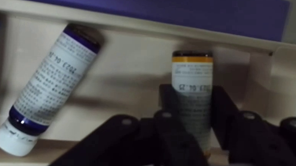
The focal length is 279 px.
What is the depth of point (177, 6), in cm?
19.3
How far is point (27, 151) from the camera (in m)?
0.160
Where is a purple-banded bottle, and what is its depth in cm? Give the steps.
Location: (55, 76)
Endpoints: (30, 77), (65, 101)
Apparent size = √((65 − 30)² + (101 − 77)²) = 42 px
Real size ≈ 2.3 cm
Depth = focal length × real size ÷ apparent size = 279 × 2.3 ÷ 42 = 15.3 cm
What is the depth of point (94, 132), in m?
0.112
